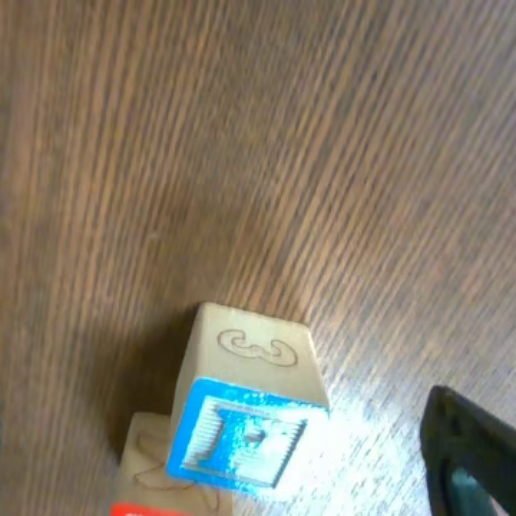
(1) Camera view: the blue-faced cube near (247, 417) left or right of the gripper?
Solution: Right
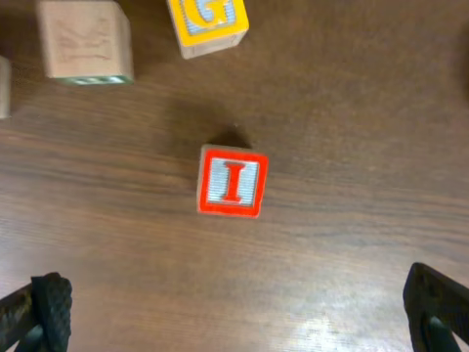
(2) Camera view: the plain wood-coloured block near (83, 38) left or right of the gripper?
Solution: Left
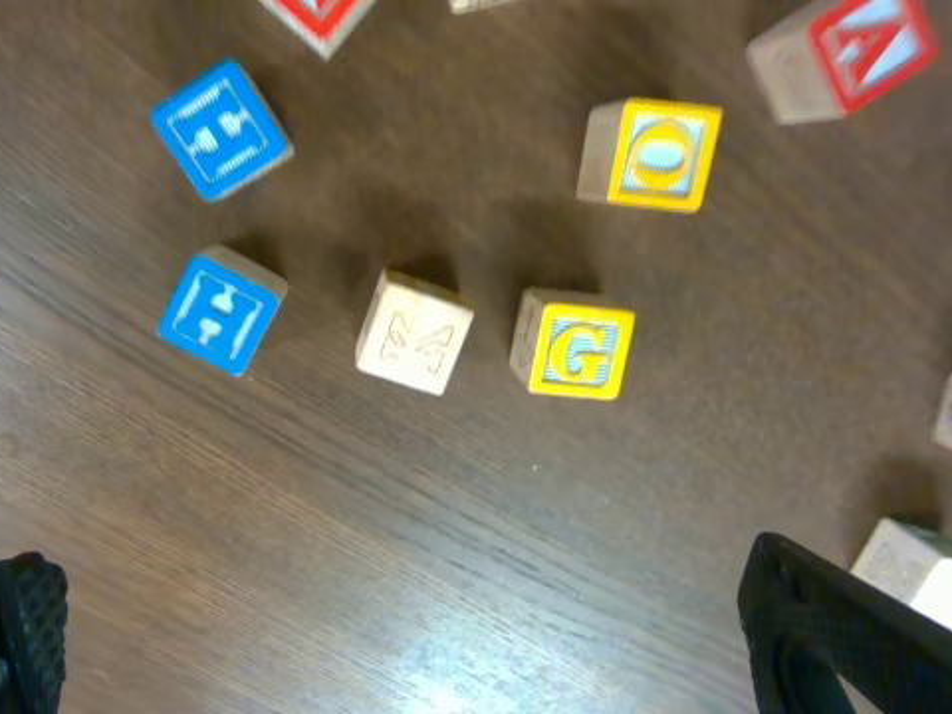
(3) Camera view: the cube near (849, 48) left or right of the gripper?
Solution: Right
